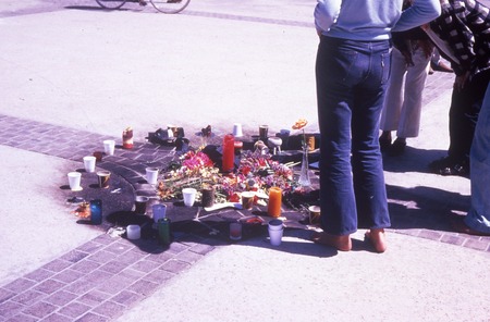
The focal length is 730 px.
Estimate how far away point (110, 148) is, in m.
6.53
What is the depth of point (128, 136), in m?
6.69
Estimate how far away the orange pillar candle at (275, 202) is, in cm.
533.6
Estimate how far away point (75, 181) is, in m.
5.70
